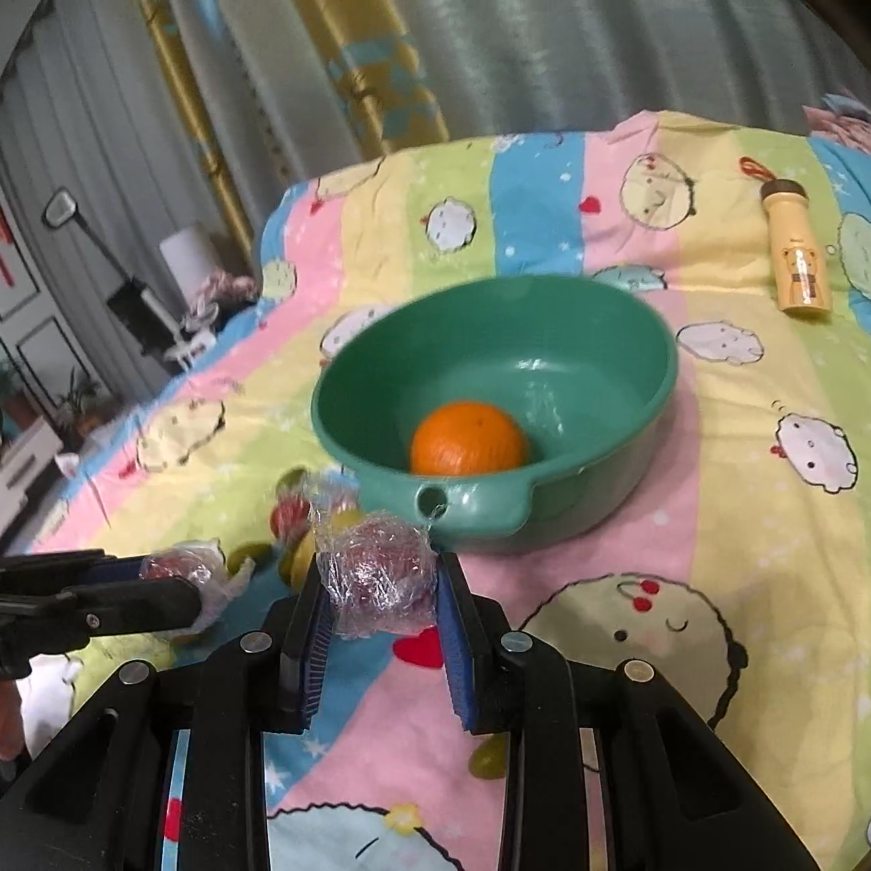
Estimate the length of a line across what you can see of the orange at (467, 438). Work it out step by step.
Actual size ≈ 6.1 cm
Opposite edges: (413, 438), (525, 438)
Size in the image = 525 − 413 = 112 px
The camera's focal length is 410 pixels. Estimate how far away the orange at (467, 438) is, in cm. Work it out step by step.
Distance = focal length × actual size ÷ size in the image = 410 × 6.1 ÷ 112 = 22.3 cm
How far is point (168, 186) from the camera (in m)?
1.06
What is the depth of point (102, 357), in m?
1.90
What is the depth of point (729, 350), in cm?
24.0
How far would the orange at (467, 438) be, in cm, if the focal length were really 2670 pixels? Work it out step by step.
Distance = focal length × actual size ÷ size in the image = 2670 × 6.1 ÷ 112 = 145.4 cm
